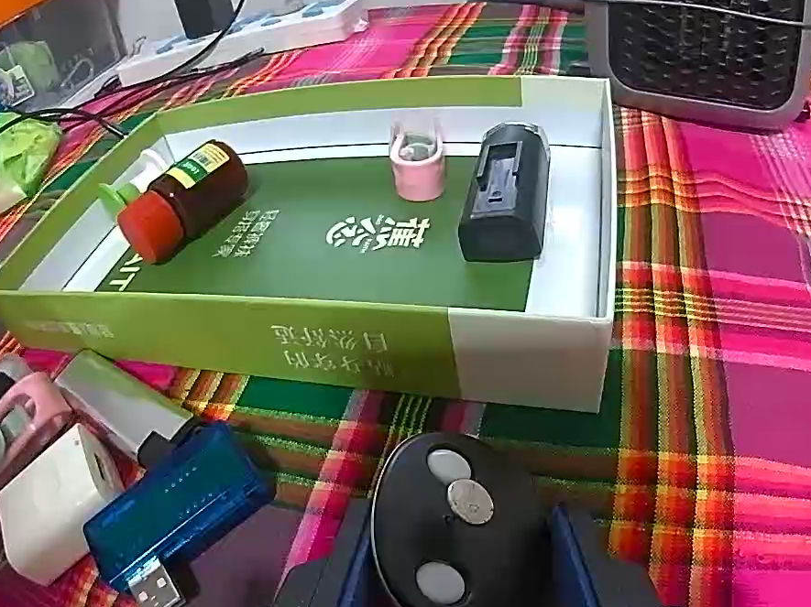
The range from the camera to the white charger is 4.9 in.
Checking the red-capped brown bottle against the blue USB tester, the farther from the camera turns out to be the red-capped brown bottle.
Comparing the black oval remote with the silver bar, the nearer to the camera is the black oval remote.
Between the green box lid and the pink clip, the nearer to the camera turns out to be the green box lid.
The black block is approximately 1.1 in in width.
